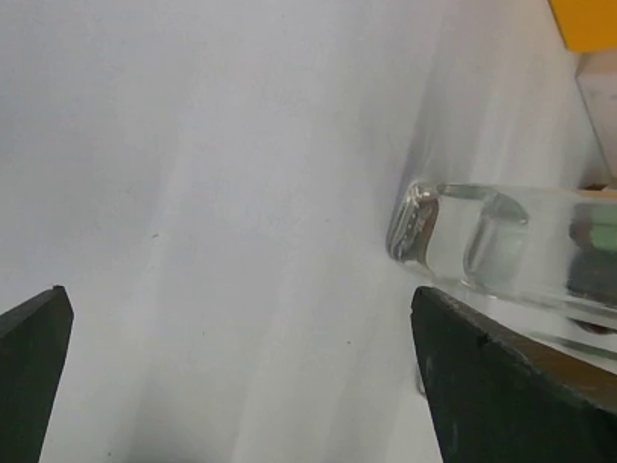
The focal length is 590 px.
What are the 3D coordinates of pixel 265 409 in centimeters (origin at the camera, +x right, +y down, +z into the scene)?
(-2.4, 9.5, 31.6)

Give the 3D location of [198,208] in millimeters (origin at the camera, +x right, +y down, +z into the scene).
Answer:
(-52, -11, 276)

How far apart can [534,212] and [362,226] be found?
0.090 meters

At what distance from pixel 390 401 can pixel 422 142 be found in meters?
0.162

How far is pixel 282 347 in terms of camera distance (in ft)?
1.043

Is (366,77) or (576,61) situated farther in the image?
(576,61)

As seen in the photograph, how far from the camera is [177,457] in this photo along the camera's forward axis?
0.285 metres

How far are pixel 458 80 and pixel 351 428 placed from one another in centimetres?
22.5

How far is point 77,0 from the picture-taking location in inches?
9.02

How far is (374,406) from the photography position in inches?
14.55

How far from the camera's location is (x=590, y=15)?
0.420 metres

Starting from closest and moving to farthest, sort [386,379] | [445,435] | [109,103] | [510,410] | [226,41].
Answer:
[510,410], [445,435], [109,103], [226,41], [386,379]

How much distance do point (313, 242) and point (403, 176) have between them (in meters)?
0.076

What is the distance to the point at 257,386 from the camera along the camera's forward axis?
311 millimetres

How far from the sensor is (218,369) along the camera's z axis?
0.294 meters

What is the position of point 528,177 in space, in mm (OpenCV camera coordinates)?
(156, -38, 441)

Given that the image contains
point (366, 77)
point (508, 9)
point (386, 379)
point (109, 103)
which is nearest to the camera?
point (109, 103)

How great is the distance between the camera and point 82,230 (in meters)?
0.242

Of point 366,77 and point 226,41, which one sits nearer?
point 226,41

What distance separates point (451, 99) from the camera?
0.379 meters

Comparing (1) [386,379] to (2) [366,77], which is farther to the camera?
(1) [386,379]

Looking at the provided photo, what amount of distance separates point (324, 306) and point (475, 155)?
15.1 cm

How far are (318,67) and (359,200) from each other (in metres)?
0.078
